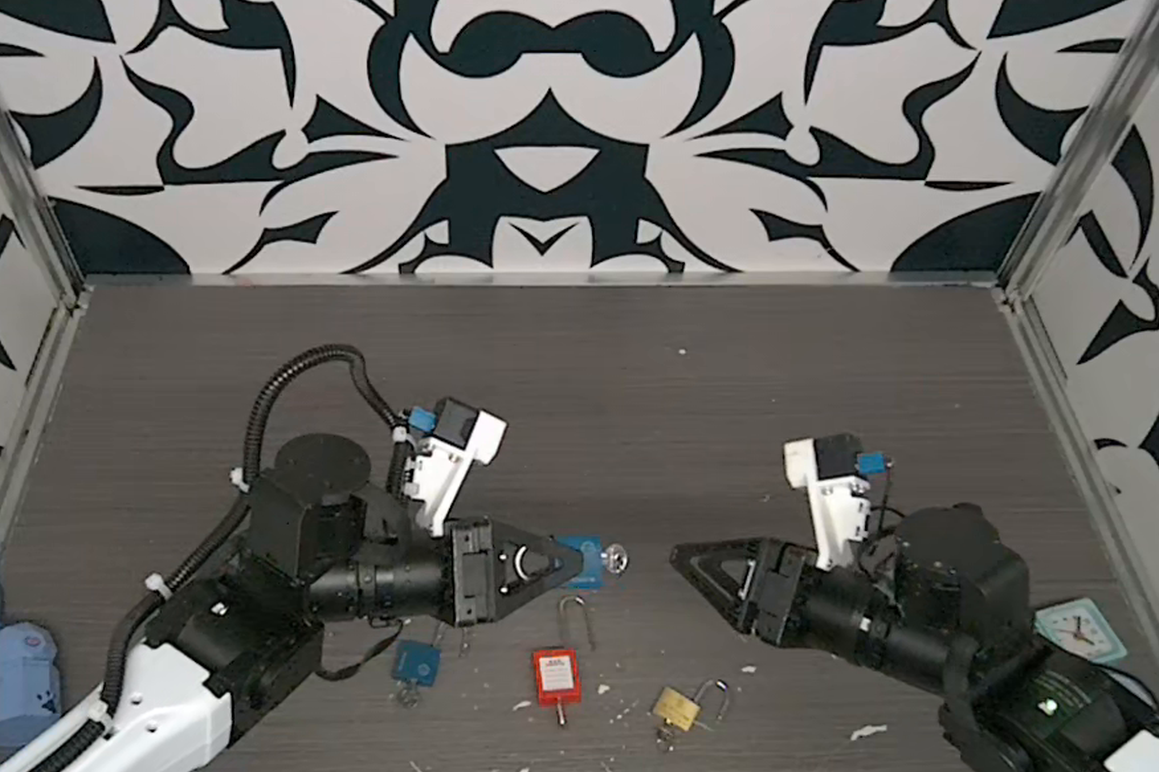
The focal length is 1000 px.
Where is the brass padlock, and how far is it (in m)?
(681, 710), 0.897 m
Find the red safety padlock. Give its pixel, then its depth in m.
(556, 674), 0.903 m
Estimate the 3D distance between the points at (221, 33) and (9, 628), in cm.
61.3
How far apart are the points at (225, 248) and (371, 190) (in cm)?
21.6
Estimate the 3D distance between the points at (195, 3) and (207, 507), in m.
0.629
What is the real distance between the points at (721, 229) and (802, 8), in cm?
28.8
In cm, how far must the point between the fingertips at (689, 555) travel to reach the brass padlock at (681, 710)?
23.0
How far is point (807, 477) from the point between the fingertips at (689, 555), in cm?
10.8
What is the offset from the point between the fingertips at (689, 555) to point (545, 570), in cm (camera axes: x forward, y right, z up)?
-4.7, -10.8, -0.2
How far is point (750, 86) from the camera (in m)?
1.088
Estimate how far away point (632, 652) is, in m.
0.933
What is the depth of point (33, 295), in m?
1.249
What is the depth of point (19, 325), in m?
1.194
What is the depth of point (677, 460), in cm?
67.7
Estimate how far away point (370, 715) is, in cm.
89.4
